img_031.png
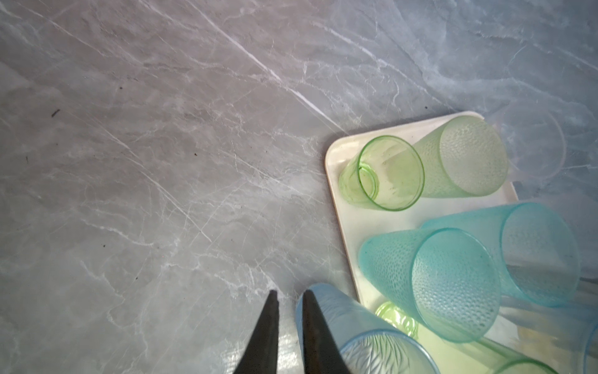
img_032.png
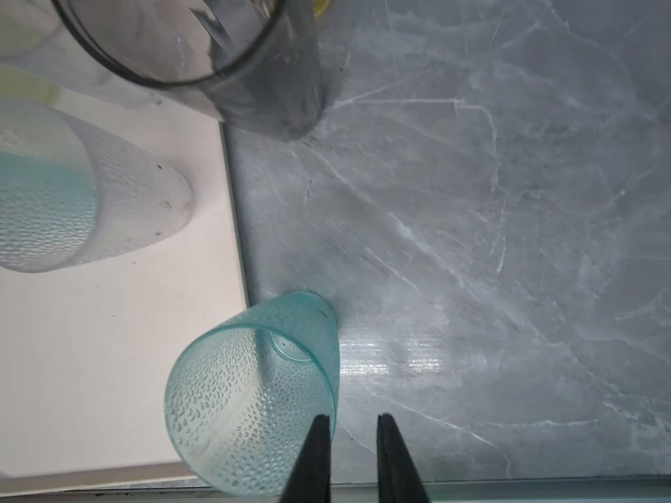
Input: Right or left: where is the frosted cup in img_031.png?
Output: Right
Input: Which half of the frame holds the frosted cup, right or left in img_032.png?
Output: Left
